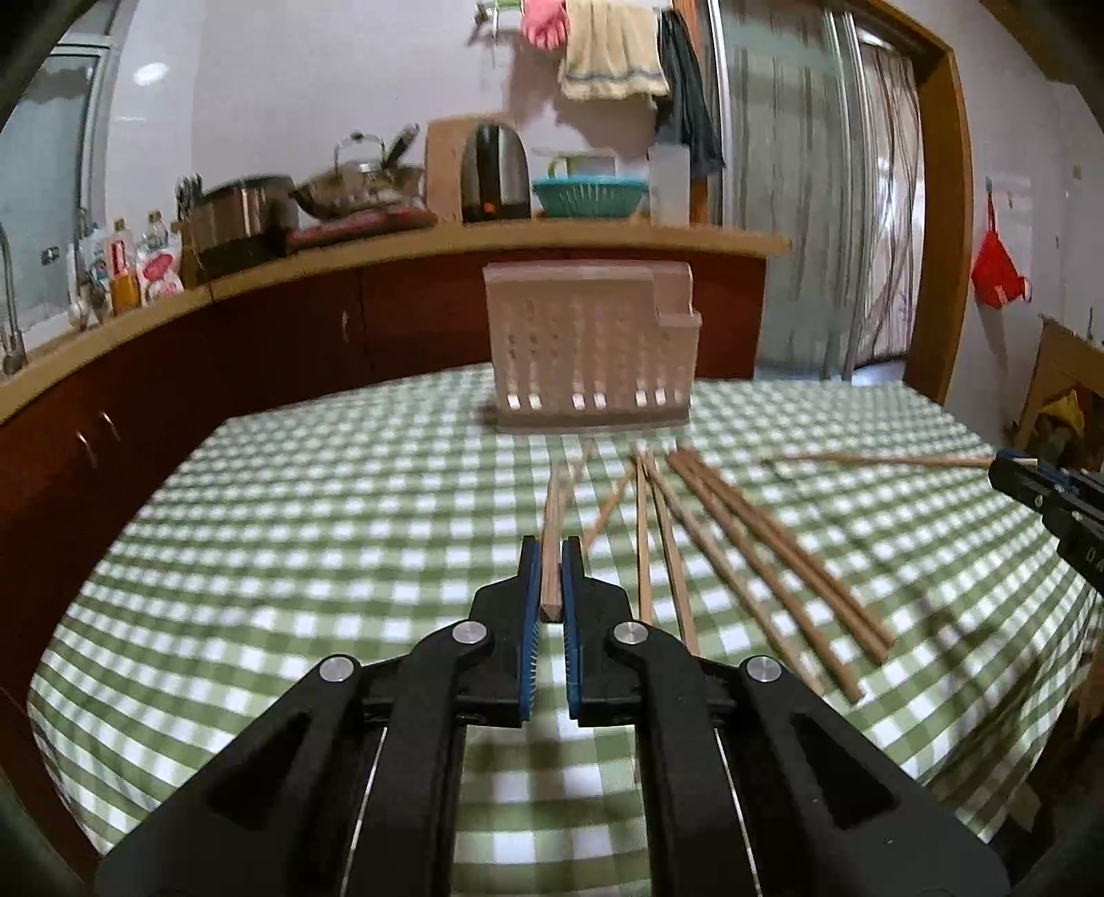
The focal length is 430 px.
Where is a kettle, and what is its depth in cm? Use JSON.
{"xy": [492, 163], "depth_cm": 68.4}
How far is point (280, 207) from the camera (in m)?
0.75
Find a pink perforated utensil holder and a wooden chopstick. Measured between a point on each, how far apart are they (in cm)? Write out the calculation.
Pink perforated utensil holder: at (592, 343), depth ≈ 34.3 cm
Wooden chopstick: at (711, 502), depth ≈ 28.3 cm
Difference in the image plane ≈ 14.7 cm
Depth difference = 34.3 - 28.3 = 6.0 cm
Distance = √(difference in the image plane² + depth difference²) = √(14.7² + 6.0²) = 15.9 cm
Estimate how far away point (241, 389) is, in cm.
73.2
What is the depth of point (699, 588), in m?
0.22
